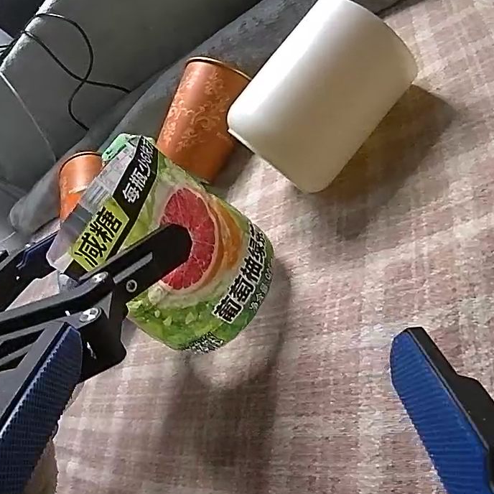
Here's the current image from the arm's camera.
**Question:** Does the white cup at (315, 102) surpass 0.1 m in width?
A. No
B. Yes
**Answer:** A

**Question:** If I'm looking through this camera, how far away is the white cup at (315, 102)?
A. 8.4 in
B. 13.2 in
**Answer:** A

